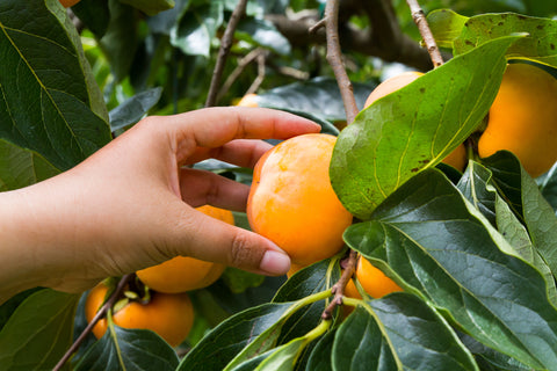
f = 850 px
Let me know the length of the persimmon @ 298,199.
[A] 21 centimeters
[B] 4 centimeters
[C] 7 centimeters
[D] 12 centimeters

[C] 7 centimeters

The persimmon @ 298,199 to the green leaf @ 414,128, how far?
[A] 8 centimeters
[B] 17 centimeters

[A] 8 centimeters

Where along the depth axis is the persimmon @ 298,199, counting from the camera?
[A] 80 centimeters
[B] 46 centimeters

[B] 46 centimeters

